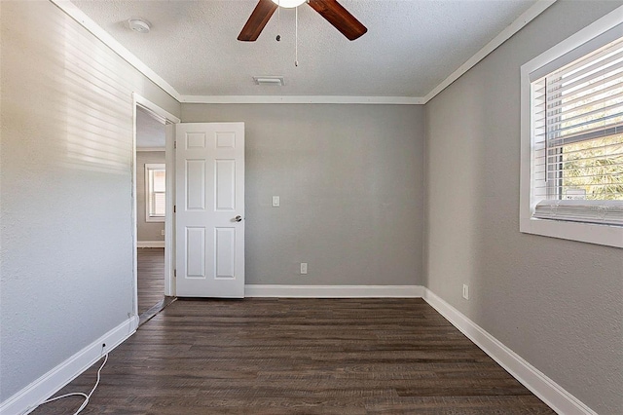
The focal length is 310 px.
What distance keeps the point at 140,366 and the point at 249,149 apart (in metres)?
2.43

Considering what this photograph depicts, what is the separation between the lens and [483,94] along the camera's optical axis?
8.13 ft

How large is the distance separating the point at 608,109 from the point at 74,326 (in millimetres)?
3326

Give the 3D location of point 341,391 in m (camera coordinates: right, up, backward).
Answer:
(0.18, -1.12, -1.89)

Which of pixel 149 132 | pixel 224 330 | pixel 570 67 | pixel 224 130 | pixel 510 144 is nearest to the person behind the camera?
pixel 570 67

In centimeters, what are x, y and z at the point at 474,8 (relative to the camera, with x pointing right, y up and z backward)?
(104, 127, -197)

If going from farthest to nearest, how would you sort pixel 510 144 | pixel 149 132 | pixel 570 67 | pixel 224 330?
pixel 149 132 → pixel 224 330 → pixel 510 144 → pixel 570 67

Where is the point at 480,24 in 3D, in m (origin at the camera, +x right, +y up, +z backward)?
(1.18, 1.28, -2.16)

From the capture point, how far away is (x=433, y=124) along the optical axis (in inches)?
136

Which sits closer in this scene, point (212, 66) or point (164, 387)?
point (164, 387)

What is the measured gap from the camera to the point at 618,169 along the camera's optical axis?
148cm

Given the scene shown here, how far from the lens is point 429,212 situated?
3.56 m

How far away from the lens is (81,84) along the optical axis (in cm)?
213

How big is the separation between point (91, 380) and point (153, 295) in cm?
180

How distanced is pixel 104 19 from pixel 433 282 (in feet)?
12.3

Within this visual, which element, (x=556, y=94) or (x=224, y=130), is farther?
(x=224, y=130)

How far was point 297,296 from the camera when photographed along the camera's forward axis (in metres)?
3.70

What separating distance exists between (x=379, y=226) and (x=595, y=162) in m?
2.27

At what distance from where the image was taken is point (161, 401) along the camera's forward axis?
1.79m

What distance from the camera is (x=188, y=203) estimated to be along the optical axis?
3586 millimetres

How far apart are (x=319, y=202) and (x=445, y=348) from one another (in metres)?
2.00

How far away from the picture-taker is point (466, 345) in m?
2.49
